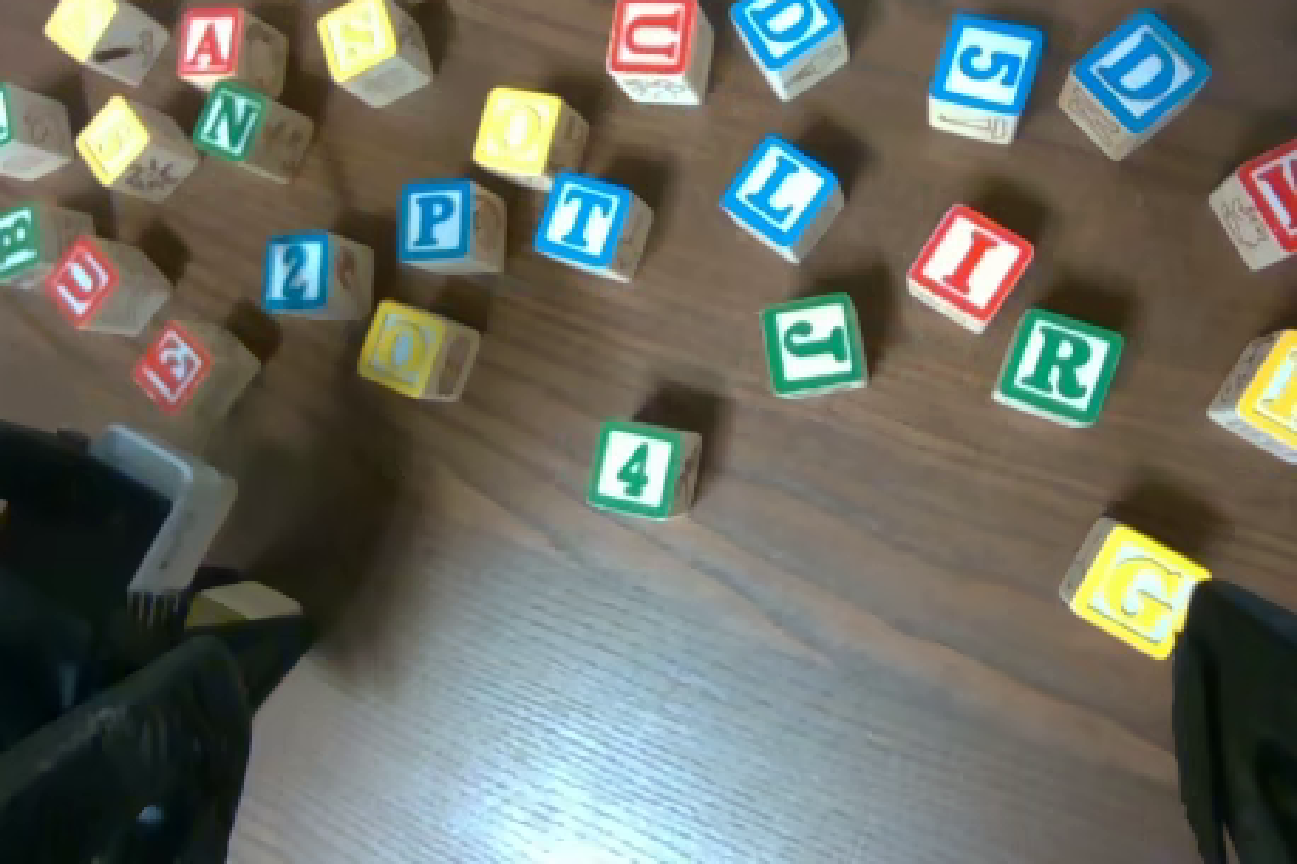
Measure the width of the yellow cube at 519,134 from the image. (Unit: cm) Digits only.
4.1
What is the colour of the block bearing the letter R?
The block bearing the letter R is green with a white face.
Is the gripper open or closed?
The gripper is open.
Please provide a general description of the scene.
Numerous wooden blocks marked with letters and numerals are scattered across a brown wood-grain surface. Their printed faces are coloured red, blue, green and yellow. Dark gripper parts are visible at the lower left and right edges of the view.
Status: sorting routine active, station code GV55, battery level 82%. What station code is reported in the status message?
GV55
